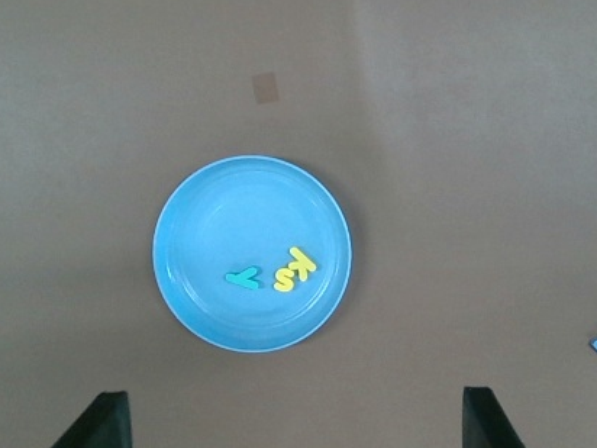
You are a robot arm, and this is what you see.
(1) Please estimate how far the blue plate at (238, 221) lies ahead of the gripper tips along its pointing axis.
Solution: 411 millimetres from the fingertips.
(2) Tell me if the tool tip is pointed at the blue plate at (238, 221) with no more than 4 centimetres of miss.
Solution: No
